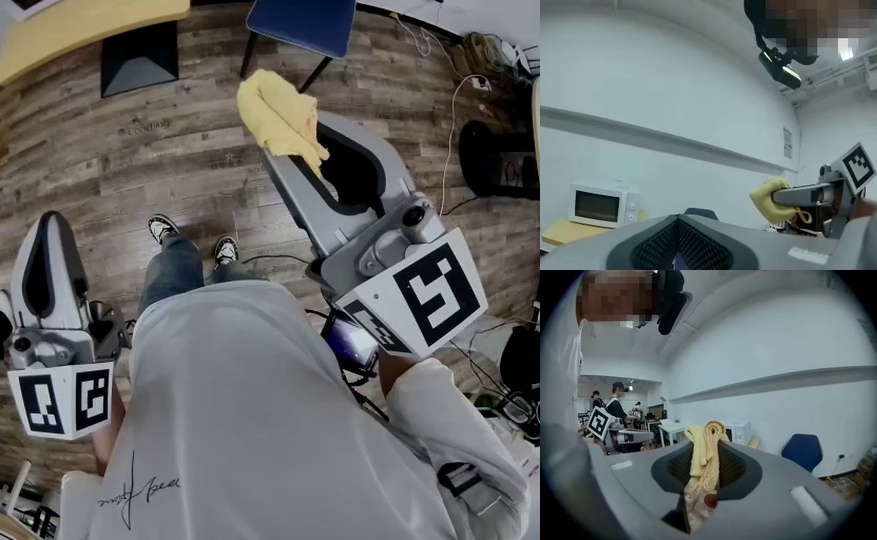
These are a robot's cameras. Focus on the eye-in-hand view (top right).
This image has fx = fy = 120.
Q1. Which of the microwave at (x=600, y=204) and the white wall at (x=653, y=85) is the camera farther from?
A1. the white wall

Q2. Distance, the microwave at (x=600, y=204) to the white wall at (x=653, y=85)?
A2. roughly 1140 millimetres

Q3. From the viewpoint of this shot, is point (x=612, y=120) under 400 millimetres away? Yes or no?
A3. no

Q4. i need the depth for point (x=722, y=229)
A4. roughly 77 millimetres

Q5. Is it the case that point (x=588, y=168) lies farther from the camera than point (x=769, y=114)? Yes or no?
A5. no

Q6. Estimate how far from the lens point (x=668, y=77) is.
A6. roughly 1260 millimetres

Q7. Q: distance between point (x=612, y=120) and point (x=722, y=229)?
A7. roughly 1178 millimetres

